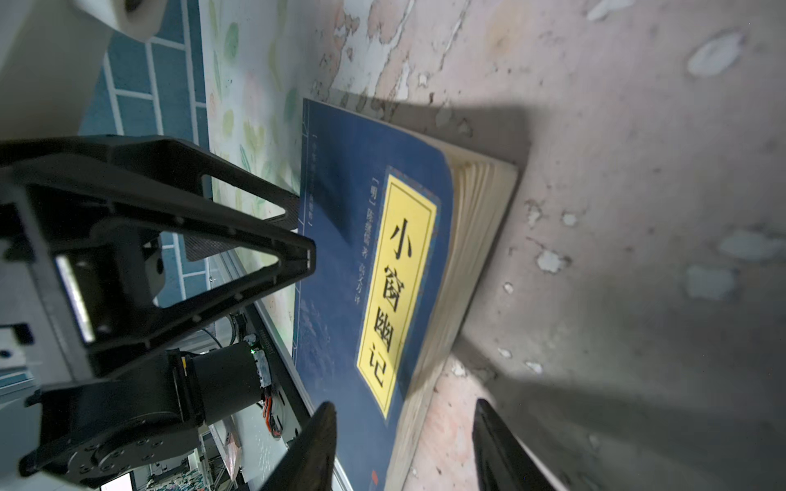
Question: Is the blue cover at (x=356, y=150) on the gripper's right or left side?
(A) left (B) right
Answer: (A) left

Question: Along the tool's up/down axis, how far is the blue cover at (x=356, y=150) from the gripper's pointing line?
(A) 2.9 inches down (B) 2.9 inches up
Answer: (B) 2.9 inches up

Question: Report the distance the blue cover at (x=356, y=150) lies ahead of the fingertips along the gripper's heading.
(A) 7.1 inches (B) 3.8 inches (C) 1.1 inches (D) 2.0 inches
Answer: (D) 2.0 inches

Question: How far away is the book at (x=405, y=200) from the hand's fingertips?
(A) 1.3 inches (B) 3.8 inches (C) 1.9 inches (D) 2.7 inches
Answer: (D) 2.7 inches

